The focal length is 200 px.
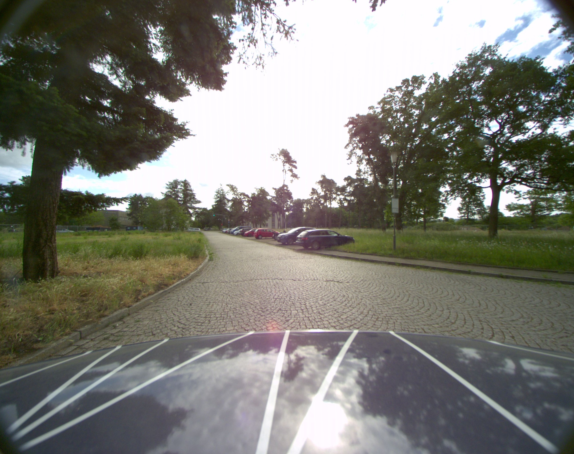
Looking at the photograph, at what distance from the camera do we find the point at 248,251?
13.9m

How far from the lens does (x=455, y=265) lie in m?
8.20

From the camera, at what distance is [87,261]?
8.17 metres

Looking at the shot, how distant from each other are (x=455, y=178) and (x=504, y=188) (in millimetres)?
10633

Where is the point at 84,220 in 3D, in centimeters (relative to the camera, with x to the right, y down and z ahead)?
(-550, -18, 551)

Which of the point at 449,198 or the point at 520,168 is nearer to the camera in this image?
the point at 520,168

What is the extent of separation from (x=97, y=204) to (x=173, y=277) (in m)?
2.81

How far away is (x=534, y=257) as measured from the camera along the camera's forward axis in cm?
757

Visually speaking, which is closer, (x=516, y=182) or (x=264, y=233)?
(x=516, y=182)

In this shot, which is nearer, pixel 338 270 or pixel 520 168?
pixel 338 270

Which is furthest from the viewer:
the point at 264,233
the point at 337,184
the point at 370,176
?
the point at 337,184

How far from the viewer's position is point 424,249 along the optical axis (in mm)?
9773

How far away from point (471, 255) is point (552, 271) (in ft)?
6.93

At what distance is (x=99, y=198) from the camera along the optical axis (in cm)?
560

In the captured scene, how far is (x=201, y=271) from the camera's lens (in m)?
7.87

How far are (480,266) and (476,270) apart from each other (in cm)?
47

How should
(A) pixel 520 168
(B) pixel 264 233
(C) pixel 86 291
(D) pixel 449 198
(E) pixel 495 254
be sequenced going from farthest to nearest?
1. (B) pixel 264 233
2. (D) pixel 449 198
3. (A) pixel 520 168
4. (E) pixel 495 254
5. (C) pixel 86 291

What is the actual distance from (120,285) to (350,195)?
70.6m

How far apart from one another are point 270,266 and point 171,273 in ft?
11.9

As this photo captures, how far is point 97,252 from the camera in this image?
27.7 feet

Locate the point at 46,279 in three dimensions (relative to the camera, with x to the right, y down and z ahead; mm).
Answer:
(-5138, 1129, 4343)

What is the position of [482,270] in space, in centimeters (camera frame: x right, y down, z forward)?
(740, 164, 756)

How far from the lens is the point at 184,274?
6.60m
